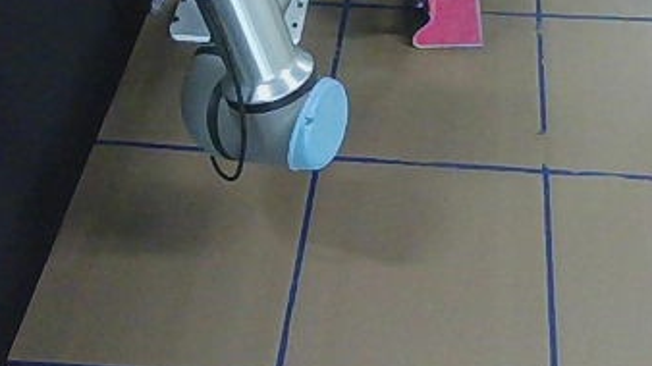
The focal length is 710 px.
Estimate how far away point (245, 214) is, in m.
1.183
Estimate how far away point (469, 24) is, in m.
1.448
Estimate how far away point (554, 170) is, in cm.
123.7
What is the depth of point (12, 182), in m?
1.194
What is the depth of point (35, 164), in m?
1.263
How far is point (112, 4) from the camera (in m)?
1.525
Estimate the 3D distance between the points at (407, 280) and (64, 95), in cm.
75.4
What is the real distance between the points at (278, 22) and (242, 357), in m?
0.508
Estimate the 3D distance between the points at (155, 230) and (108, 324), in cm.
17.0
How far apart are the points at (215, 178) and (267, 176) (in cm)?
8.8
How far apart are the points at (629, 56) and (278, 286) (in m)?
0.811
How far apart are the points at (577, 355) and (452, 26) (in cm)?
71.5
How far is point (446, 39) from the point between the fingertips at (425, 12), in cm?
8.7
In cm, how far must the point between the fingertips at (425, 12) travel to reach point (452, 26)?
10.6
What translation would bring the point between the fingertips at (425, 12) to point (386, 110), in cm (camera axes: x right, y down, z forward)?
-7.2, 19.1, -4.0
